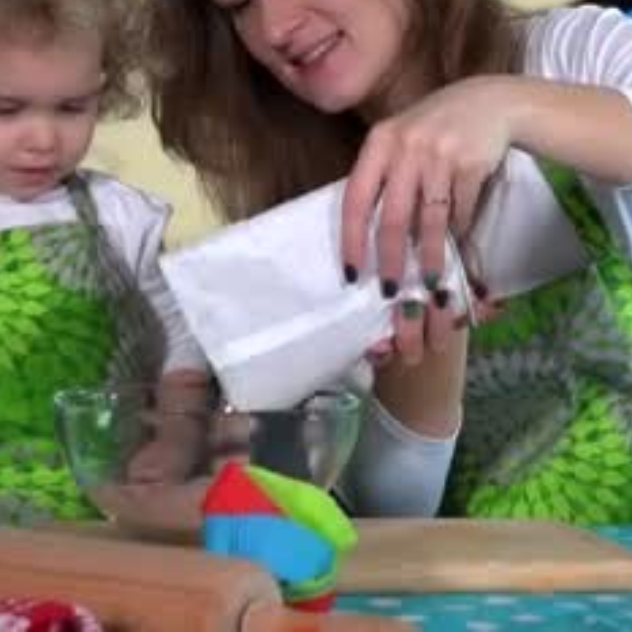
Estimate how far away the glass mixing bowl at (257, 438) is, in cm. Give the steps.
Edge pixels: (57, 429), (360, 429)
Actual size ≈ 14.8 cm
Size in pixels = 360 − 57 = 303 px
Focal length ≈ 1930 px
Depth = focal length × actual size ÷ size in pixels = 1930 × 14.8 ÷ 303 = 94.3 cm
